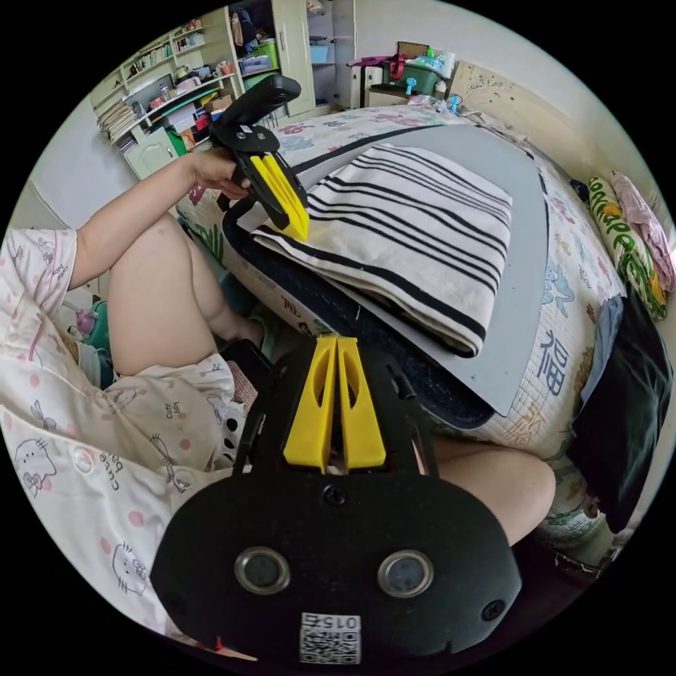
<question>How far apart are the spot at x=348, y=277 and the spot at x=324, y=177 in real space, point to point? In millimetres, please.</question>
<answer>315mm</answer>
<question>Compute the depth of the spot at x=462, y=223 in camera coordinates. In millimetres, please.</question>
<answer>297mm</answer>
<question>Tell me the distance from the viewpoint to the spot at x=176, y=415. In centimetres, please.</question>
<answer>24.5cm</answer>
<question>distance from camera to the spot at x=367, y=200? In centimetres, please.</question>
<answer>33.8cm</answer>
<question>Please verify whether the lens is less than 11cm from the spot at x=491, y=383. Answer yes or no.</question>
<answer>no</answer>
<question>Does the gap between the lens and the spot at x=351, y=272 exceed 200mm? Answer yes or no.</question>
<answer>yes</answer>
